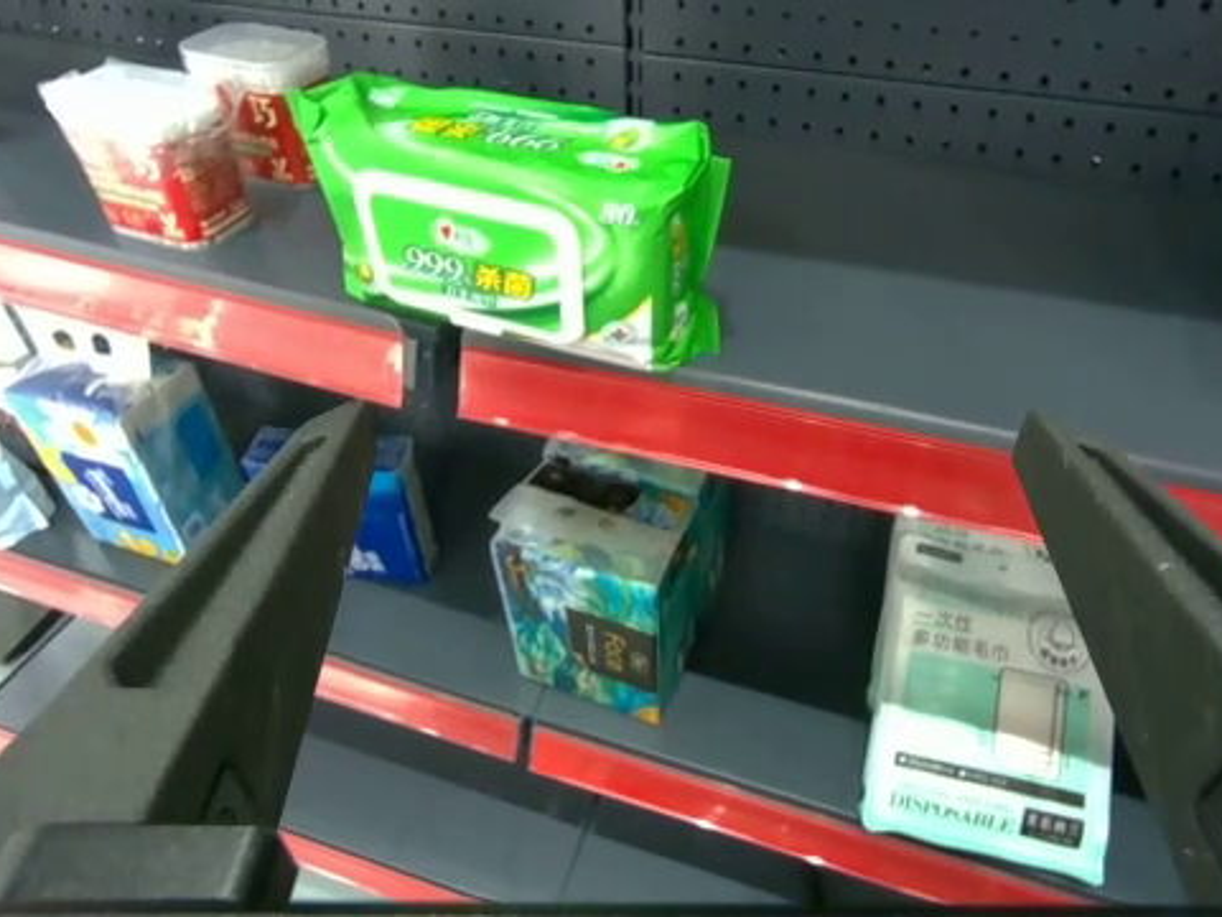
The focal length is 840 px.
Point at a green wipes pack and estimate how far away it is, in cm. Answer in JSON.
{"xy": [528, 207], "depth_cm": 35.9}
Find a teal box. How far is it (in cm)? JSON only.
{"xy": [126, 436], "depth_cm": 72.2}
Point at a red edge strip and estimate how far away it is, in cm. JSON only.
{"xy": [365, 874], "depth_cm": 96.9}
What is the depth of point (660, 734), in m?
0.699
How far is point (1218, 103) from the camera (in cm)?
51.3
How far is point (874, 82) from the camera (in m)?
0.570
